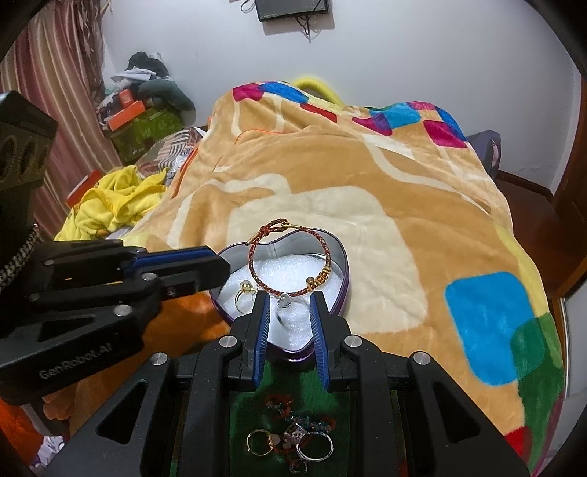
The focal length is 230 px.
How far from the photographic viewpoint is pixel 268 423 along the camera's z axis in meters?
0.105

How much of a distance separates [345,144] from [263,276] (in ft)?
0.714

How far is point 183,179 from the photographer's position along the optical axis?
1.652 feet

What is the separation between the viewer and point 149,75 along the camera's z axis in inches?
42.18

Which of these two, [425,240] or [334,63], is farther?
[334,63]

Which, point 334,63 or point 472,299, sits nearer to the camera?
point 472,299

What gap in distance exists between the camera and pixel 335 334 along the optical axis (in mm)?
84

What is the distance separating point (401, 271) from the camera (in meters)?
0.167

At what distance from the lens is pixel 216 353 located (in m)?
0.069

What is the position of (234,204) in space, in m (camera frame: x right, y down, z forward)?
(-0.059, -0.045, 0.256)

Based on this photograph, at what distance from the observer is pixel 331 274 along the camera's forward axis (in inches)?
6.08

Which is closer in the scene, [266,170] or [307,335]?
[307,335]

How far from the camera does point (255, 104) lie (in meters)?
0.499

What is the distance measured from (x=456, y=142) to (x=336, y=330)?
2.009 ft

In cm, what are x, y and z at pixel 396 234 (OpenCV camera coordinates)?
(10.2, -0.8, 19.2)

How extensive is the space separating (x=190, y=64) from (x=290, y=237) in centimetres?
173.0

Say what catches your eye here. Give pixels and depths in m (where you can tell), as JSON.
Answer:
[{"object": "red braided bracelet", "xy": [294, 254]}, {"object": "gold ring", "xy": [245, 293]}, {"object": "purple heart-shaped tin", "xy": [339, 289], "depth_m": 0.144}, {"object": "silver ring", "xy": [284, 308]}, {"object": "thick orange patterned blanket", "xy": [367, 184], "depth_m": 0.236}]

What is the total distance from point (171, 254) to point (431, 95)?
4.858 ft
